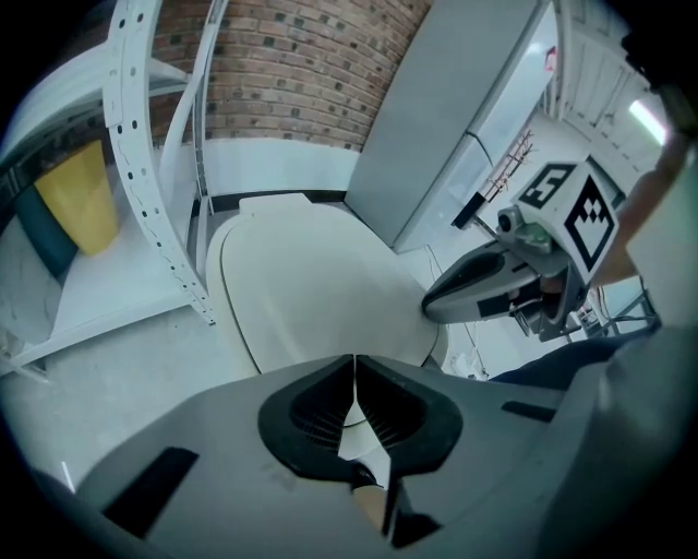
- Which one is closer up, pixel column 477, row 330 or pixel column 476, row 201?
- Pixel column 477, row 330.
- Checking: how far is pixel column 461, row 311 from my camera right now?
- 13.3 centimetres.
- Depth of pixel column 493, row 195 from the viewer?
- 197.4 centimetres.
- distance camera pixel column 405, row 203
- 74.4 centimetres.
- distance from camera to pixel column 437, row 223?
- 87.6 centimetres.
